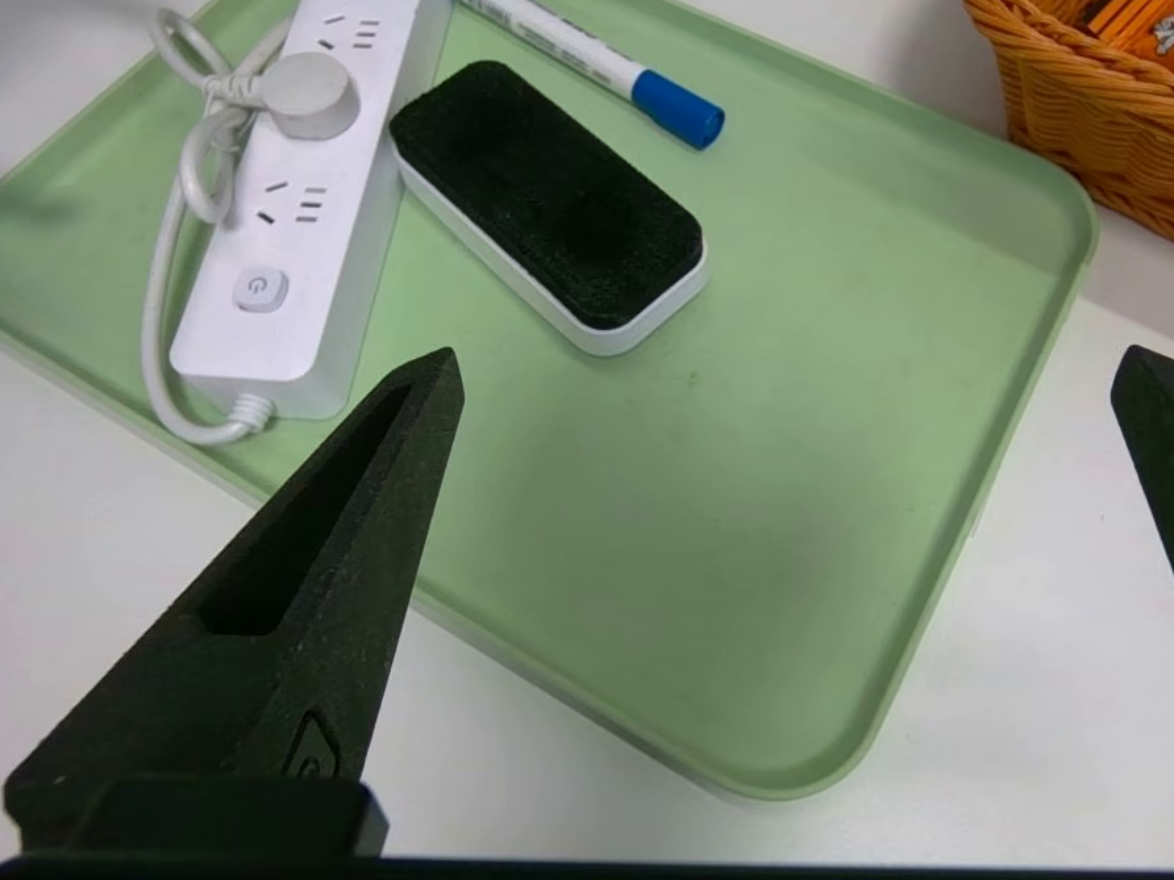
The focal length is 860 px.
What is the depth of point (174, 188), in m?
0.310
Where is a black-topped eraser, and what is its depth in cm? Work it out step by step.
Position in the image: (583, 237)
Edges: (491, 267), (601, 141)
Span in the image = sqrt((601 - 491)**2 + (267 - 141)**2) = 167 px
Actual span ~ 6.1 cm
Depth = focal length * actual span / span in the image = 860 * 6.1 / 167 = 31.4 cm
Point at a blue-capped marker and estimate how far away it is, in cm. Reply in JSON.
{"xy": [671, 105], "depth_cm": 34.5}
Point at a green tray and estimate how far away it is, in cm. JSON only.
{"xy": [712, 493], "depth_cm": 29.3}
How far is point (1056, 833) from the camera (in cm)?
25.3
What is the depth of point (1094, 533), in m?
0.292
